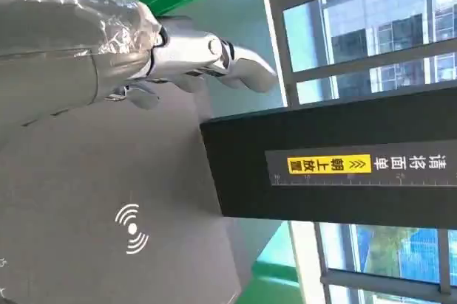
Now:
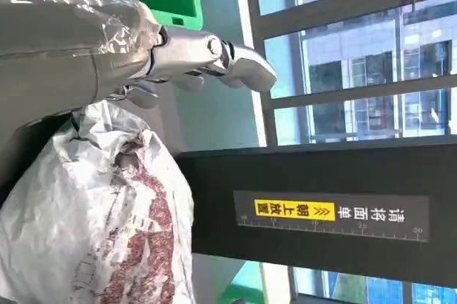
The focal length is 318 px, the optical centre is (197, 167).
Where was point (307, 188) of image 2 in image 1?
[341, 142]
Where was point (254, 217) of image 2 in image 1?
[287, 176]
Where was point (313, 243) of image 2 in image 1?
[348, 198]
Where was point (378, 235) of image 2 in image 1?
[418, 183]
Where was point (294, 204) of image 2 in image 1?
[328, 159]
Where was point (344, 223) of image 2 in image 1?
[381, 175]
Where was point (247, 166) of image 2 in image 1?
[278, 125]
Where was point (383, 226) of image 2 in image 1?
[423, 174]
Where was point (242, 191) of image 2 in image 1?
[274, 151]
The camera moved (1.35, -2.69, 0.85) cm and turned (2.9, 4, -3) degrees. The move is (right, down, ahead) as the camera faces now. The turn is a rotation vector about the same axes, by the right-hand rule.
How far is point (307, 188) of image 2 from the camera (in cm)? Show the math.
In image 1: (341, 142)
Lens distortion: small
Corrected for the turn = (341, 142) rotated by (-2.9, -4, 3) degrees = (315, 165)
Disparity in y = 165 - 188 = -23 px
Pixels from centre = 165 - 167 = -2 px
Depth = (focal length * move down - pixels from centre * move ahead) / disparity = (318 * (-2.69) - (-2) * 0.85) / (-23) = (-855.42 - (-1.7)) / (-23) = -853.72 / (-23) = 37.1 cm
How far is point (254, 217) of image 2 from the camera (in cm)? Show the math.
In image 1: (287, 176)
Lens distortion: small
Corrected for the turn = (287, 176) rotated by (-2.9, -4, 3) degrees = (263, 196)
Disparity in y = 196 - 217 = -21 px
Pixels from centre = 196 - 167 = 29 px
Depth = (focal length * move down - pixels from centre * move ahead) / disparity = (318 * (-2.69) - 29 * 0.85) / (-21) = (-855.42 - 24.65) / (-21) = -880.07 / (-21) = 41.9 cm
